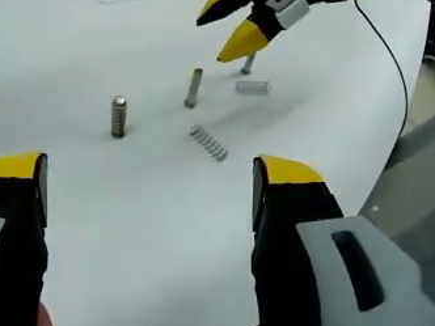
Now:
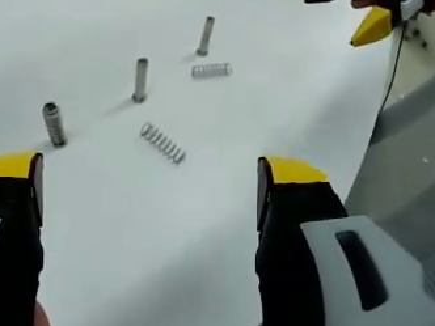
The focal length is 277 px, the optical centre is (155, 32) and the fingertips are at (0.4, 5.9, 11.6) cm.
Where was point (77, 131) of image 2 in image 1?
[135, 126]
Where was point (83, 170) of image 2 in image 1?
[136, 162]
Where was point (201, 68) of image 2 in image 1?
[244, 84]
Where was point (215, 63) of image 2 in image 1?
[257, 81]
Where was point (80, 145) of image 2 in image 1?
[136, 139]
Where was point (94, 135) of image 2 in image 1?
[149, 131]
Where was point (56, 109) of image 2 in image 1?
[124, 104]
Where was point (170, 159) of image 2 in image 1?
[213, 157]
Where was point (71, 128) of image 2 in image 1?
[131, 123]
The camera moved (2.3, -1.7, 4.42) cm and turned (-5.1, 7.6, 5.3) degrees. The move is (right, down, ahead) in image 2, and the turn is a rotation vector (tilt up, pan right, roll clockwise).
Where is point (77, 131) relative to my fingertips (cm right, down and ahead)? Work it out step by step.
Match in image 1: (135, 126)
Lens distortion: too large to triangulate
Depth ≈ 26.7 cm
Right of the camera ≈ -8.1 cm
Down from the camera ≈ 10.3 cm
Offset = (right, down, depth) - fingertips = (-8.1, 10.3, 26.7) - (0.4, 5.9, 11.6) = (-8.5, 4.4, 15.1) cm
If I closed now, would that point be between the fingertips? no
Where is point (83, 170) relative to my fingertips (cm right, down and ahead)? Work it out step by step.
Match in image 1: (136, 162)
Lens distortion: too large to triangulate
Depth ≈ 23.1 cm
Right of the camera ≈ -6.8 cm
Down from the camera ≈ 13.0 cm
Offset = (right, down, depth) - fingertips = (-6.8, 13.0, 23.1) - (0.4, 5.9, 11.6) = (-7.2, 7.1, 11.5) cm
If I closed now, would that point be between the fingertips? no
